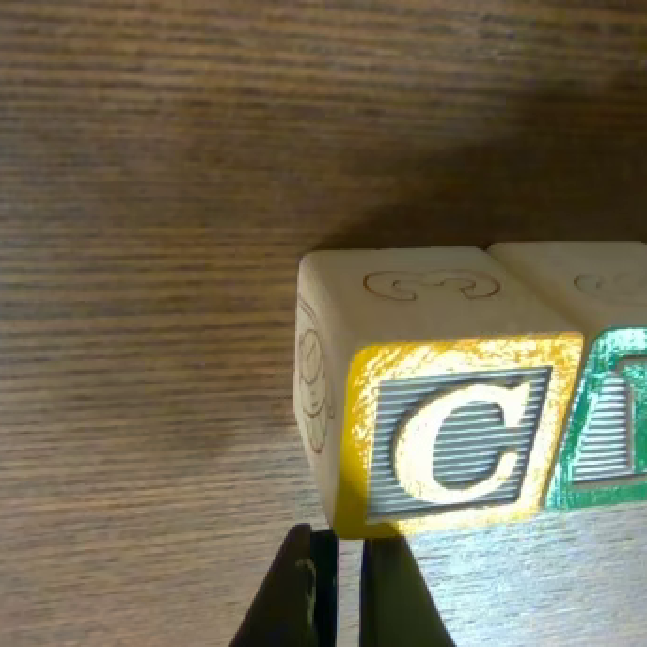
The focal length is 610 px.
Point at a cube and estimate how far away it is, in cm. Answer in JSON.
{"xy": [435, 350], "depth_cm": 6.9}
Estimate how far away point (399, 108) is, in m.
0.085
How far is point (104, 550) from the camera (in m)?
0.111
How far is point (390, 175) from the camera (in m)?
0.090
